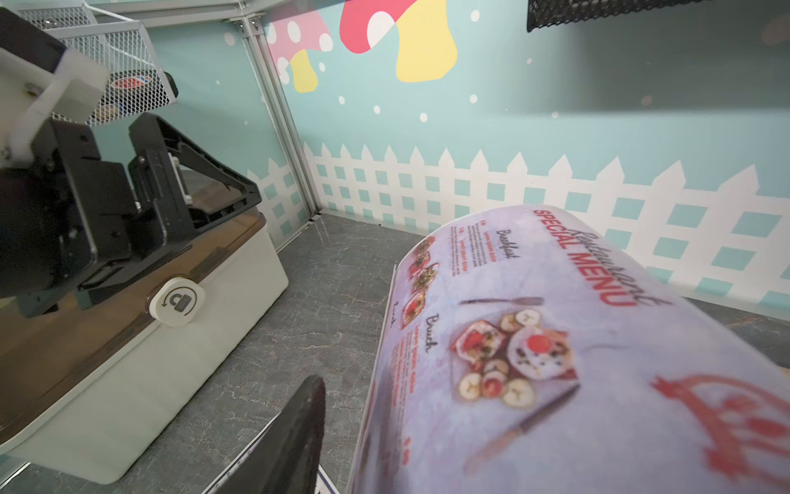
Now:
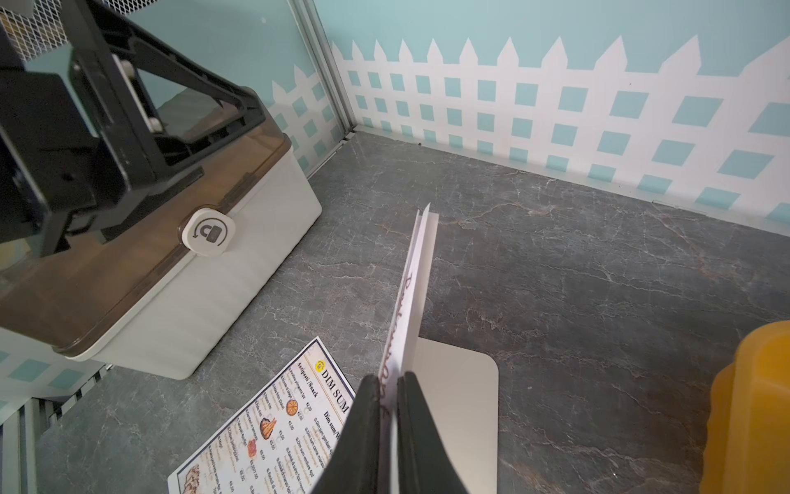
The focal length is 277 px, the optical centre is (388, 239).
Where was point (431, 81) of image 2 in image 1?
[388, 175]
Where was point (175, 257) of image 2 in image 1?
[136, 328]
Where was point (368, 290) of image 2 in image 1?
[335, 357]
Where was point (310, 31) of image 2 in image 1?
[285, 132]
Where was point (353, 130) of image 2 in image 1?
[319, 212]
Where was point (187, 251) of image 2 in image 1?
[151, 321]
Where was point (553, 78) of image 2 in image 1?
[481, 177]
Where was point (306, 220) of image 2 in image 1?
[274, 293]
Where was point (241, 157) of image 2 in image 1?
[219, 231]
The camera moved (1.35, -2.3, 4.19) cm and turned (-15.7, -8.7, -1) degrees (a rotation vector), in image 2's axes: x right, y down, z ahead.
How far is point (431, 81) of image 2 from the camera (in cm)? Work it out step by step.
In image 1: (388, 175)
Lens distortion: small, but non-square pixels can throw off triangulation
Depth by eye ≈ 48.6 cm
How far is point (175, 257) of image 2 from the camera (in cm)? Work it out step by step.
In image 1: (136, 328)
Lens distortion: small
Corrected for the turn = (136, 328) rotated by (15.7, 8.7, 1) degrees = (212, 241)
Parallax in x = 212 − 175 = 37 px
Pixels from centre = 212 − 388 = -176 px
Depth = (focal length × move right − pixels from centre × move ahead) ÷ parallax = (277 × 1.35 − (-176) × 4.19) ÷ 37 = (373.95 − (-737.44)) ÷ 37 = 1111.39 ÷ 37 = 30.0 cm
